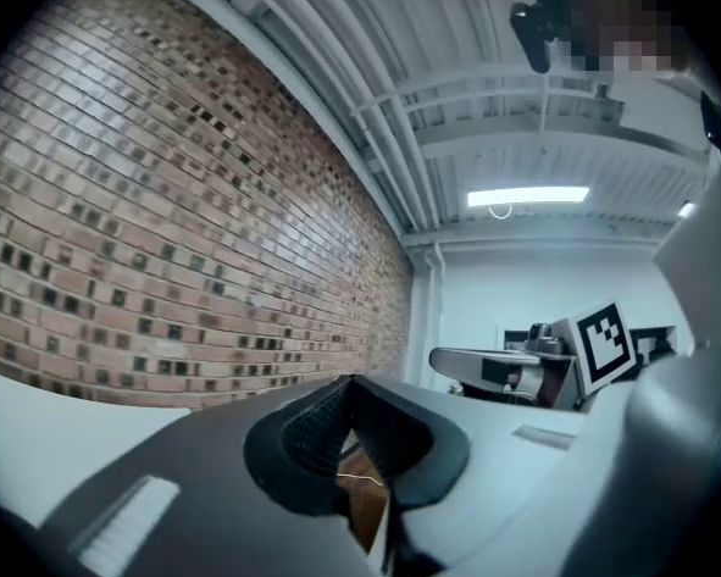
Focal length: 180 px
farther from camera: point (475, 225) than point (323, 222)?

yes

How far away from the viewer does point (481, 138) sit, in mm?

1106 millimeters

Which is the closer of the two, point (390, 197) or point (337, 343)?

point (337, 343)

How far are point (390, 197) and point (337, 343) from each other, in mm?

1840 millimeters

